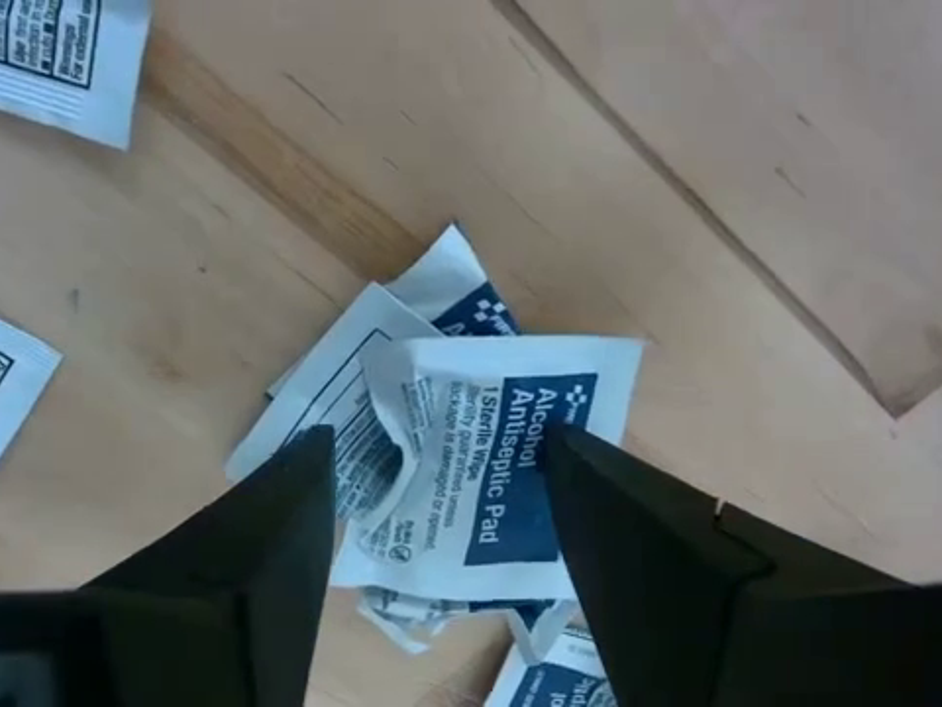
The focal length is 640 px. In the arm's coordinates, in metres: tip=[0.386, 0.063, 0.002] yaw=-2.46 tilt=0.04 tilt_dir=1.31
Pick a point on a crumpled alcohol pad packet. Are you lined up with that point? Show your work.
Crumpled alcohol pad packet: pixel (438, 425)
Where the gripper would land: (457, 462)
Gap right in the image ≈ -0.003 m
Gap up in the image ≈ 0.009 m
Image right, in the arm's axes = (cos(yaw), sin(yaw)) = (cos(-2.46), sin(-2.46)) = (-0.777, -0.630)
Image up, in the arm's axes = (-sin(yaw), cos(yaw)) = (0.630, -0.777)
Move = gap right × image right + gap up × image up = -0.003 × (-0.777, -0.630) + 0.009 × (0.630, -0.777) = (0.008, -0.005) m
Goal = tip + move = (0.386, 0.063) + (0.008, -0.005) = (0.394, 0.058) m
Length of the move = √(0.008² + (-0.005)²) = 0.009 m
Lined up (within 0.02 m)? 0.009 < 0.02, so yes
